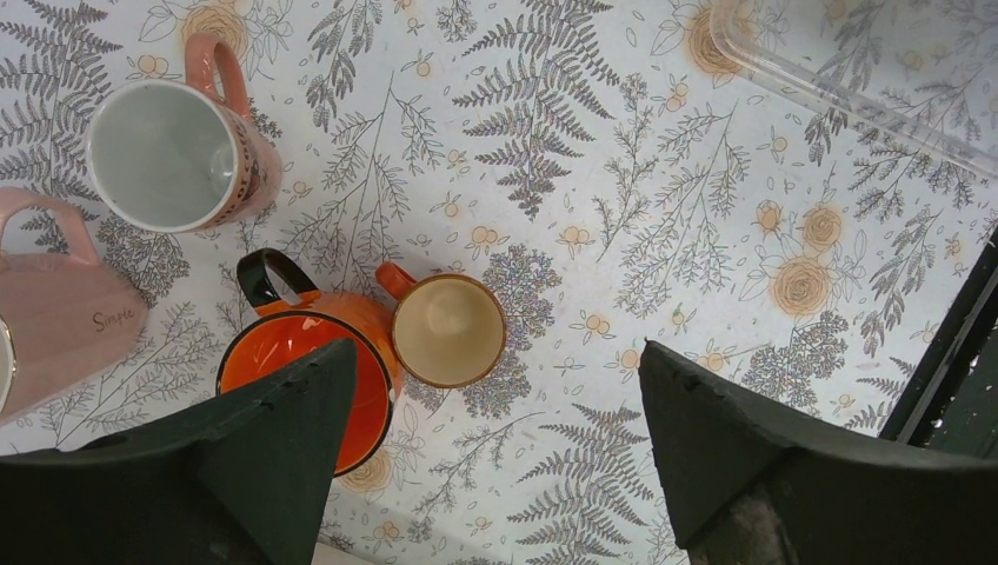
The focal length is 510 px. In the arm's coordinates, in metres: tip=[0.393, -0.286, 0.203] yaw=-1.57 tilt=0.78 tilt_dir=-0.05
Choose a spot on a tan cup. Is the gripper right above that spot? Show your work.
Tan cup: at (448, 324)
Where the gripper would land: (485, 298)
Error right in the picture ~ -0.020 m
Error up in the picture ~ -0.015 m
Picture right, in the arm's axes = (cos(yaw), sin(yaw)) = (cos(-1.57), sin(-1.57)) = (0.001, -1.000)
Picture up, in the arm's axes = (-sin(yaw), cos(yaw)) = (1.000, 0.001)
Move = error right * picture right + error up * picture up = -0.020 * (0.001, -1.000) + (-0.015) * (1.000, 0.001) = (-0.015, 0.020) m
New position = tip + move = (0.393, -0.286) + (-0.015, 0.020) = (0.378, -0.266) m
Distance to move = sqrt((-0.015)**2 + 0.020**2) = 0.025 m
Lined up (within 0.02 m)? 0.025 >= 0.02, so no
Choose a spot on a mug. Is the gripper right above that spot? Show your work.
Mug: at (181, 159)
Where the gripper would land: (485, 298)
Error right in the picture ~ -0.176 m
Error up in the picture ~ 0.079 m
Picture right, in the arm's axes = (cos(yaw), sin(yaw)) = (cos(-1.57), sin(-1.57)) = (0.001, -1.000)
Picture up, in the arm's axes = (-sin(yaw), cos(yaw)) = (1.000, 0.001)
Move = error right * picture right + error up * picture up = -0.176 * (0.001, -1.000) + 0.079 * (1.000, 0.001) = (0.079, 0.176) m
New position = tip + move = (0.393, -0.286) + (0.079, 0.176) = (0.472, -0.110) m
Distance to move = sqrt(0.079**2 + 0.176**2) = 0.193 m
Lined up (within 0.02 m)? 0.193 >= 0.02, so no
